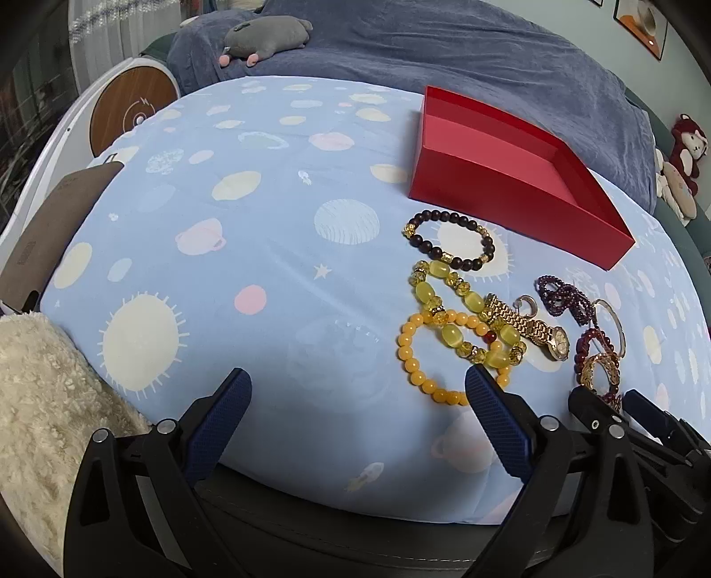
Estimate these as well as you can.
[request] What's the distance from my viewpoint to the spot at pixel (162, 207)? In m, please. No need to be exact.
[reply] approx. 0.18 m
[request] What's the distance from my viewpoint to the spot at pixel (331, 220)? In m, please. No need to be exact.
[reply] approx. 0.19 m
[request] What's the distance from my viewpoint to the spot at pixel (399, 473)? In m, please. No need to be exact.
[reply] approx. 0.10 m
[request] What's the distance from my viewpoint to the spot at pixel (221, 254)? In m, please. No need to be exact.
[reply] approx. 0.16 m
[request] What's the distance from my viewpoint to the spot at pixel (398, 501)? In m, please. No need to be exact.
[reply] approx. 0.10 m
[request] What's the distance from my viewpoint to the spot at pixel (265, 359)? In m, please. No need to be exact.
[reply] approx. 0.13 m
